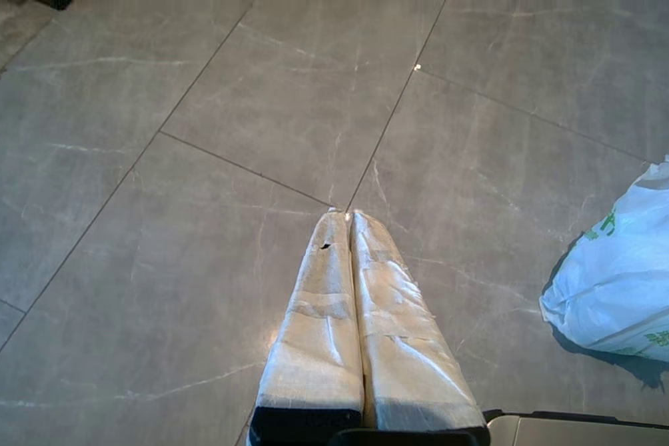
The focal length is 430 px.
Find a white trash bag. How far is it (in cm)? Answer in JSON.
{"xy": [636, 301], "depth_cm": 63.9}
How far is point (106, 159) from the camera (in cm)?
86.6
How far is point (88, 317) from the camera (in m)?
0.75
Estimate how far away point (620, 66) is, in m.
1.06
